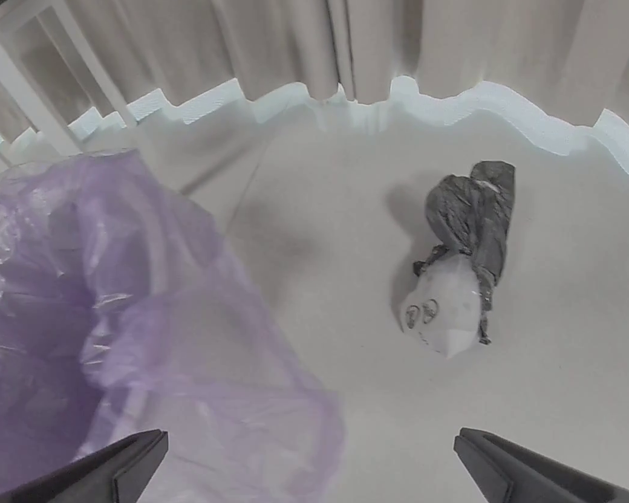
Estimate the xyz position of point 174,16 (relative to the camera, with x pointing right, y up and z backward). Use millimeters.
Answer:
(-270, 470, -508)

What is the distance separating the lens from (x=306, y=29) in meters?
0.454

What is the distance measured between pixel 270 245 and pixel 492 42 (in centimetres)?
51.3

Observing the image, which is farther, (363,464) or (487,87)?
(487,87)

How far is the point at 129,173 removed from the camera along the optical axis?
170 millimetres

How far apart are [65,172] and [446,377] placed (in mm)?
381

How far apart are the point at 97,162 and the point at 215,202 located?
0.321 metres

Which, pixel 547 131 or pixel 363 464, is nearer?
pixel 363 464

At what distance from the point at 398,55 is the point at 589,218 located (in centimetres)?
40.9

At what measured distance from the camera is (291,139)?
0.550 metres

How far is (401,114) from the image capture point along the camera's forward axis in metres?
0.550

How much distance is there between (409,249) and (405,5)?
0.406 metres

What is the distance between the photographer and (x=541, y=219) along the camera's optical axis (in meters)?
0.388

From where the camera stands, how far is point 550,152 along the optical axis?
1.499 feet

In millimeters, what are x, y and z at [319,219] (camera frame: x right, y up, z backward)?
(6, 45, -438)

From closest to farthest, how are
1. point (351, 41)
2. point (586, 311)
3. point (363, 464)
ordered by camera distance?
point (363, 464) < point (586, 311) < point (351, 41)

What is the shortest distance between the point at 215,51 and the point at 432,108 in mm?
464

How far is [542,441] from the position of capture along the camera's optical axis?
0.242 metres

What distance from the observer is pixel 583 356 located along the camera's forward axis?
28.0cm

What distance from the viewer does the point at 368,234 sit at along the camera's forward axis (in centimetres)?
41.2

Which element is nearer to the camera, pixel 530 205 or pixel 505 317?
pixel 505 317

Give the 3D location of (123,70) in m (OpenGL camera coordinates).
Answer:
(-0.466, 0.457, -0.645)

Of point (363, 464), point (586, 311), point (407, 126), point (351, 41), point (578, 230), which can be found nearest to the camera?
point (363, 464)
